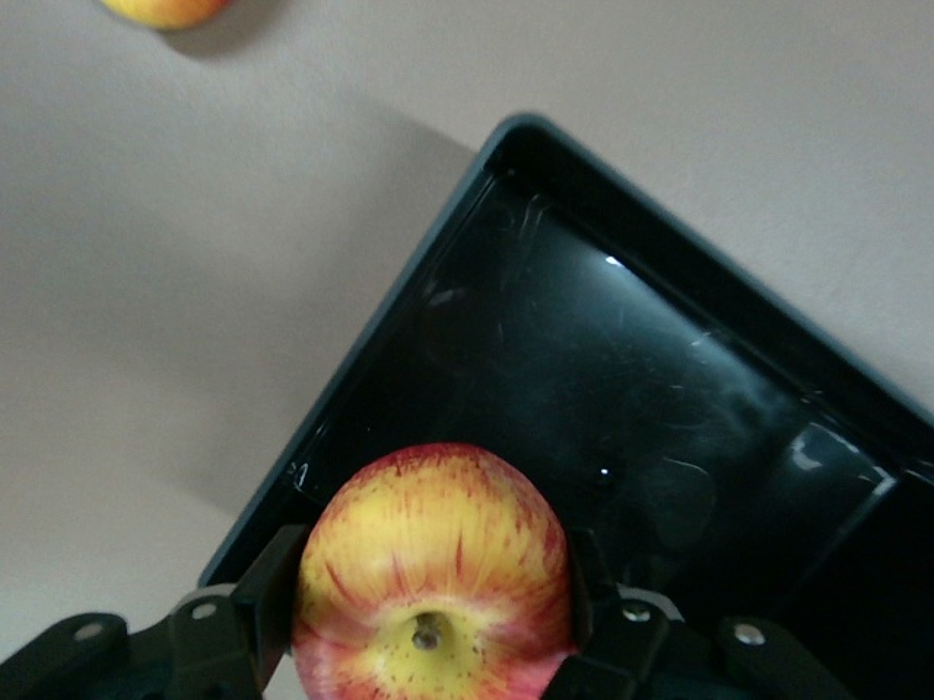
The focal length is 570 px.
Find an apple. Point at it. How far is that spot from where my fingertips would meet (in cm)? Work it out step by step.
Where the fingertips would meet: pixel (436, 570), depth ~ 16.4 cm
Apple: pixel (431, 578), depth ~ 12.3 cm
Ahead = object depth - fingertip depth = 12.3 - 16.4 = -4.1 cm
Right of the fingertips ~ 0.2 cm
Down from the fingertips ~ -1.4 cm
Distance = sqrt(ahead**2 + right**2 + down**2) = sqrt((-4.1)**2 + 0.2**2 + (-1.4)**2) = 4.3 cm
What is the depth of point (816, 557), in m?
0.345
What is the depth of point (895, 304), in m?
0.309
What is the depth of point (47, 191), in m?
0.293
